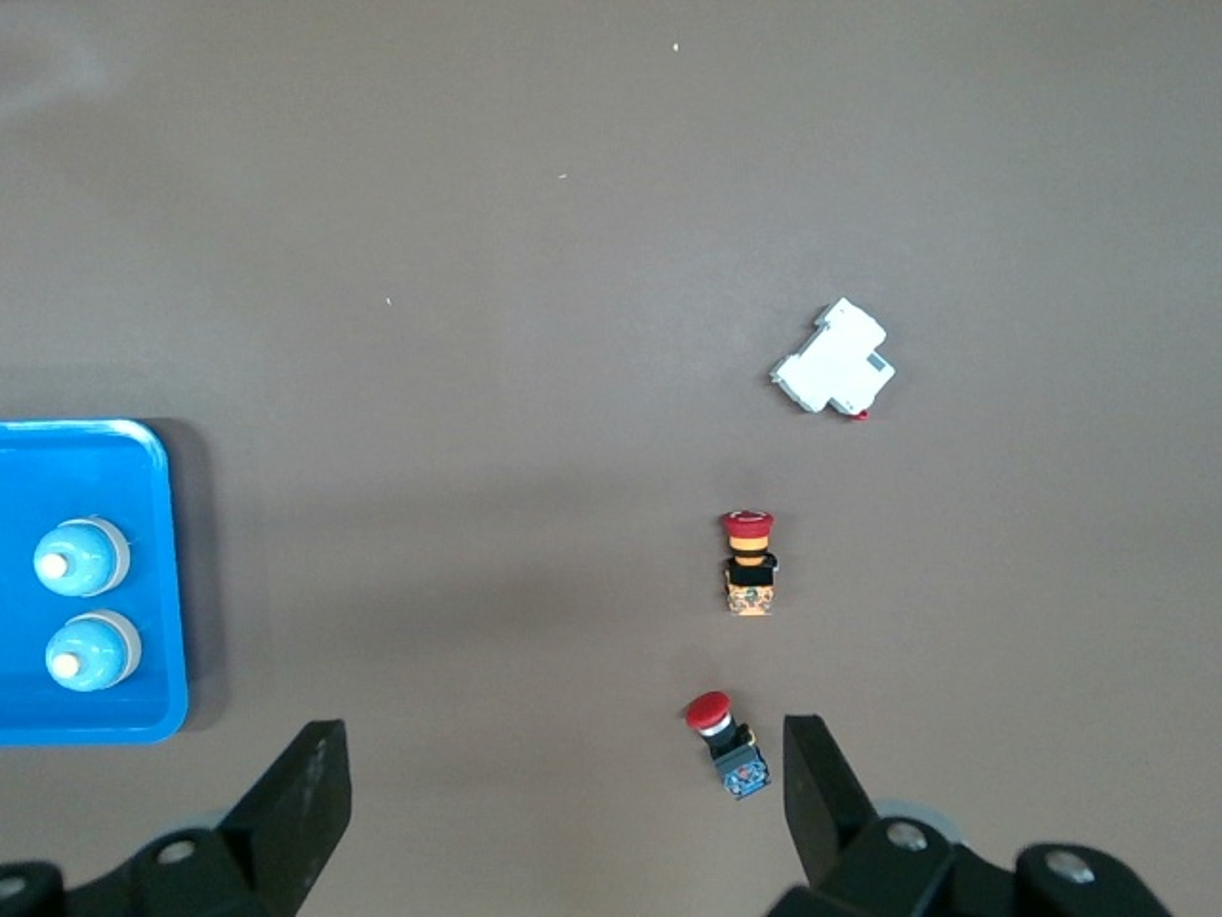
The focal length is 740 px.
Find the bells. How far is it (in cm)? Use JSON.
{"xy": [83, 554], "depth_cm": 57.6}
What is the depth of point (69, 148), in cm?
58.1
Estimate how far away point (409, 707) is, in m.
0.616
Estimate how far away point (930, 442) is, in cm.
58.0
